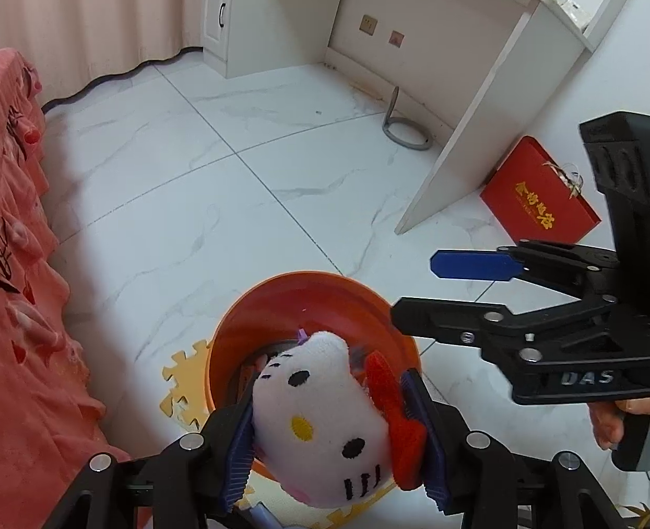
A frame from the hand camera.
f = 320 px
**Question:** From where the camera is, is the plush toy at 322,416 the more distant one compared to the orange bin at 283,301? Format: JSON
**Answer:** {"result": false}

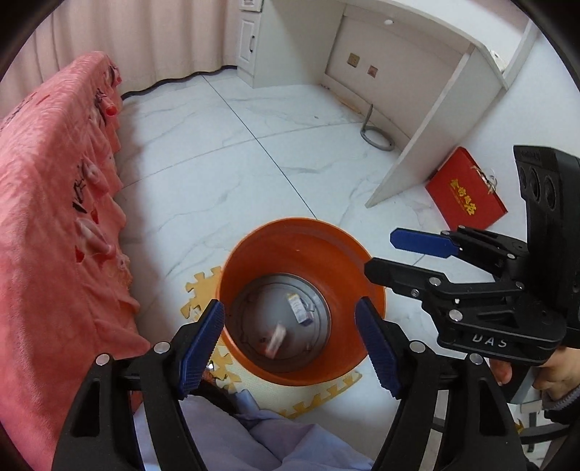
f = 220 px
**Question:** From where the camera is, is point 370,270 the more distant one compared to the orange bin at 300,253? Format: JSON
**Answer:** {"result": false}

